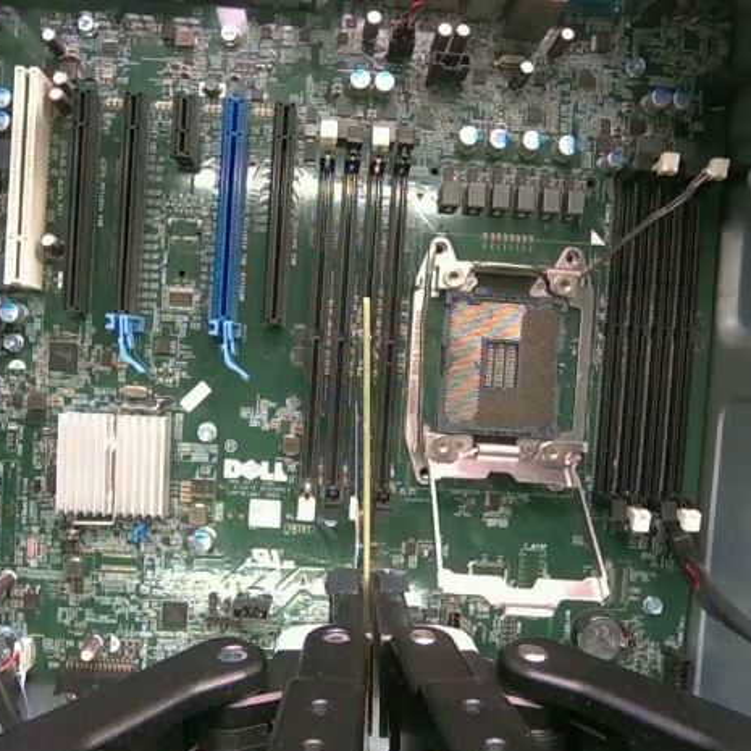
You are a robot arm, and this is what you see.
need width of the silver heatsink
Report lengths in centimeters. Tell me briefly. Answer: Around 4.6 centimeters across.
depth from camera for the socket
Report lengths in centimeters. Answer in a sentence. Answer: I'd estimate 26.8 centimeters.
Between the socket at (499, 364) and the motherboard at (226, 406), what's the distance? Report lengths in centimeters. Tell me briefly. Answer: Just about 11.6 centimeters.
